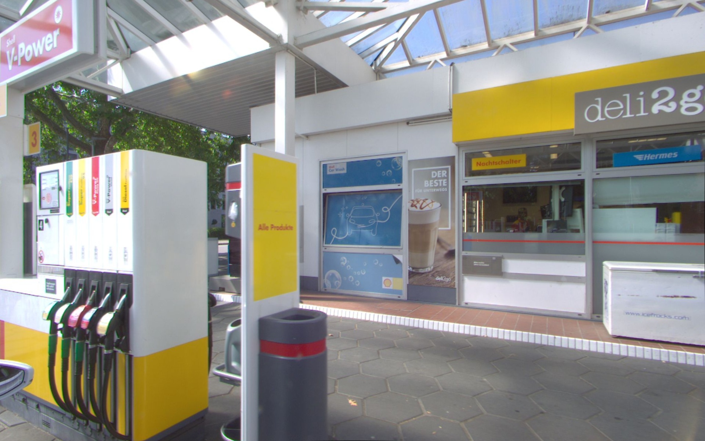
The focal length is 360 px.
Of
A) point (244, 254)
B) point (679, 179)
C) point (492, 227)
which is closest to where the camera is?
point (679, 179)

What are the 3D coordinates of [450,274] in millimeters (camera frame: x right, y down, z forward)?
(1769, 825, 6548)

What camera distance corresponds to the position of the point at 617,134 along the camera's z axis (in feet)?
17.7

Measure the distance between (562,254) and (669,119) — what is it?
2.21 meters

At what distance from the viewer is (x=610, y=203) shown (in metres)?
5.50

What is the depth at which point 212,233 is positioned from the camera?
2.02 metres

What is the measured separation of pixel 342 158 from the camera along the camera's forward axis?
768 centimetres

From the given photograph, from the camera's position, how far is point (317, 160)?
26.3 feet

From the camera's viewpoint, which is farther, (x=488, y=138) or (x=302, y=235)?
(x=488, y=138)

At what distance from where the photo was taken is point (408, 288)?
6.91 m

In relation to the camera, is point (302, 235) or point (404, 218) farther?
point (404, 218)

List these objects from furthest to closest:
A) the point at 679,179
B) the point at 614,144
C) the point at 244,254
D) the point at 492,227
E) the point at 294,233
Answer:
the point at 492,227
the point at 244,254
the point at 614,144
the point at 679,179
the point at 294,233

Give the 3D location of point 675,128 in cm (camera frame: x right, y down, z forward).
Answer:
(455, -134, 508)

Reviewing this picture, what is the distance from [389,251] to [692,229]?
15.0ft

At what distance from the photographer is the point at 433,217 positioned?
674cm

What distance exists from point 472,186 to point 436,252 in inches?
52.1

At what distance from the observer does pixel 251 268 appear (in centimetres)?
810

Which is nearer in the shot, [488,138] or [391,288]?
[488,138]

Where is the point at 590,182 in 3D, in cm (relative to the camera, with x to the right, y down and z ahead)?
(364, -66, 552)

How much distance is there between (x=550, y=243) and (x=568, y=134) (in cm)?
168

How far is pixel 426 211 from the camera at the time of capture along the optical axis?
6.79 m

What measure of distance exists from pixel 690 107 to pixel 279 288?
6.95 m

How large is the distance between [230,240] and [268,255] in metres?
7.04
